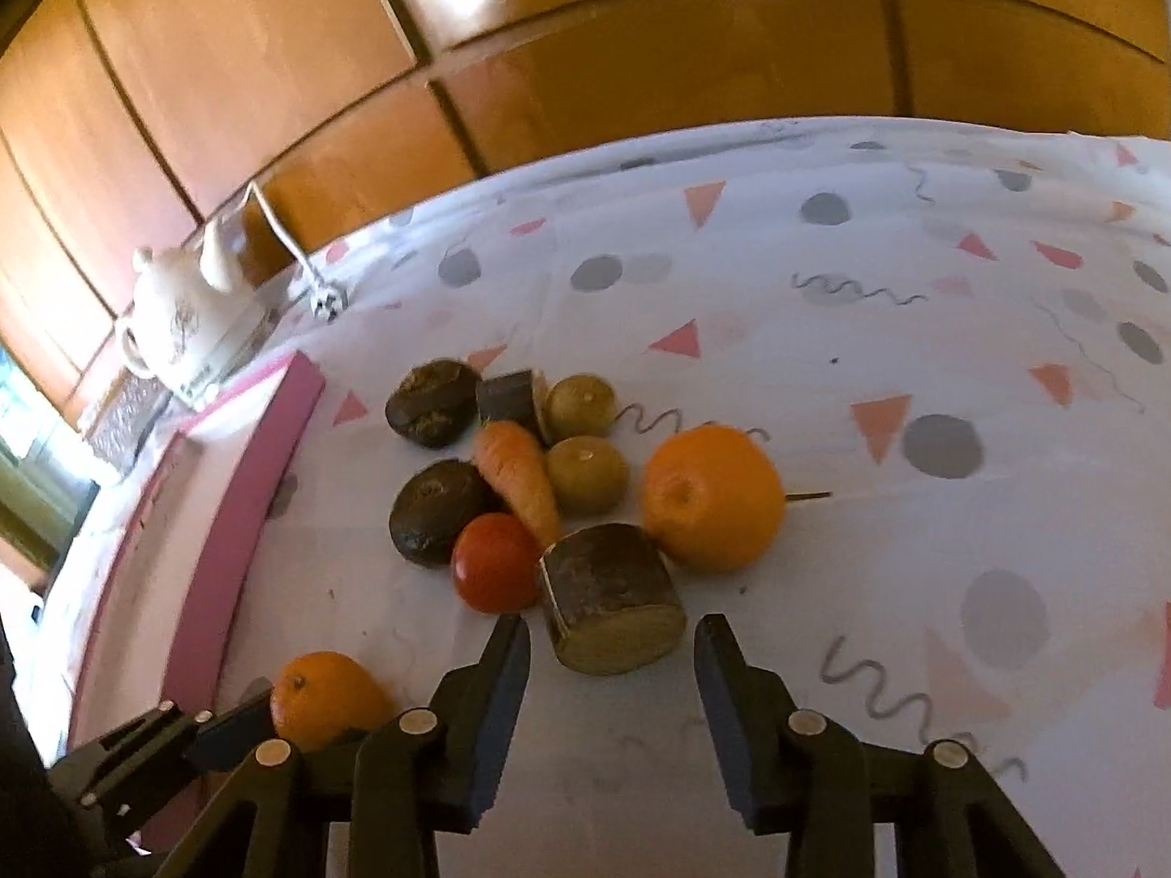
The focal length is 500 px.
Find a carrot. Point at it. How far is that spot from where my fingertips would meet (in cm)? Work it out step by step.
Where the fingertips would meet: at (615, 630), depth ~ 12.9 cm
Carrot: at (506, 452), depth ~ 15.9 cm
Forward = object depth - fingertip depth = 15.9 - 12.9 = 3.0 cm
Right of the fingertips ~ -3.5 cm
Down from the fingertips ~ -5.0 cm
Straight-line distance = sqrt(forward**2 + right**2 + down**2) = sqrt(3.0**2 + (-3.5)**2 + (-5.0)**2) = 6.8 cm
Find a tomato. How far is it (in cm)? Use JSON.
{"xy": [492, 562], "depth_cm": 14.2}
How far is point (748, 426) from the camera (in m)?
0.173
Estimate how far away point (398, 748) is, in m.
0.068
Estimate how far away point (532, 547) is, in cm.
14.4
